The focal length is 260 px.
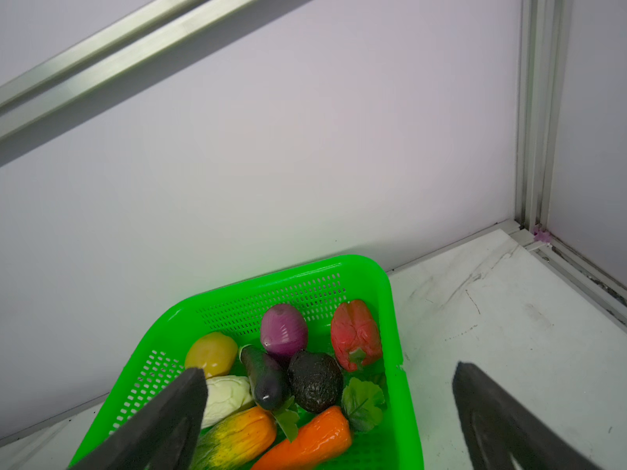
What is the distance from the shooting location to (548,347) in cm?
27.3

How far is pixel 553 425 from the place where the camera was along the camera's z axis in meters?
0.233

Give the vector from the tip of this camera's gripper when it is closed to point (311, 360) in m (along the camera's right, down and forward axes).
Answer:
(-0.005, 0.091, 0.221)

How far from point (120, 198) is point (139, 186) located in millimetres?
30

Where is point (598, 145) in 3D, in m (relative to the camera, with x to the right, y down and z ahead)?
(0.306, -0.090, 0.264)

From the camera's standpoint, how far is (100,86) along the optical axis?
267 millimetres

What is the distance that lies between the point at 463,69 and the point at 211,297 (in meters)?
0.448

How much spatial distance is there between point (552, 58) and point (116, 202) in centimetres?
52.8

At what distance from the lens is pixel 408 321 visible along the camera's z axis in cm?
35.9

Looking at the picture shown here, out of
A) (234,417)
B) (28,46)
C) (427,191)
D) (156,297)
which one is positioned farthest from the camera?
(156,297)

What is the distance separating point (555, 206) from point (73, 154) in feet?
1.986

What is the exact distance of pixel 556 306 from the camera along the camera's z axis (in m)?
0.296

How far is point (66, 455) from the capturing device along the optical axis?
45.4 cm

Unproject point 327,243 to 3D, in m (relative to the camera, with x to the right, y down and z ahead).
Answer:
(0.022, 0.011, 0.402)

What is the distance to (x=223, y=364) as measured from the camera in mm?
393

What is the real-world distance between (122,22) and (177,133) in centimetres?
9.7

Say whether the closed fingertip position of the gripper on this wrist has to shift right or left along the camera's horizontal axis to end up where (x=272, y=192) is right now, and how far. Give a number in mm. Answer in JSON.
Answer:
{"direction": "left", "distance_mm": 57}

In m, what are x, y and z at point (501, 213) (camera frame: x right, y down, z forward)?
(0.307, -0.033, 0.415)

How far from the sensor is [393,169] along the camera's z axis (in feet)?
1.154

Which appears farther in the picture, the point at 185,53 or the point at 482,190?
the point at 482,190

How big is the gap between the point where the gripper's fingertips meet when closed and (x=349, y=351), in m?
0.235

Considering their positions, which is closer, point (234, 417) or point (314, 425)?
point (314, 425)

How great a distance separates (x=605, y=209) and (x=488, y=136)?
0.150 m

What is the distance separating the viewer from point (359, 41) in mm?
271

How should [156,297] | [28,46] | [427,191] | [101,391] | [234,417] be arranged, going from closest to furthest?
[28,46] < [234,417] < [427,191] < [156,297] < [101,391]

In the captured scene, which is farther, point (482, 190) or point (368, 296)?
point (482, 190)

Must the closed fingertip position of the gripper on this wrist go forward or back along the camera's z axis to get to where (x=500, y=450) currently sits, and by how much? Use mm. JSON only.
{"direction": "back", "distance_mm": 21}
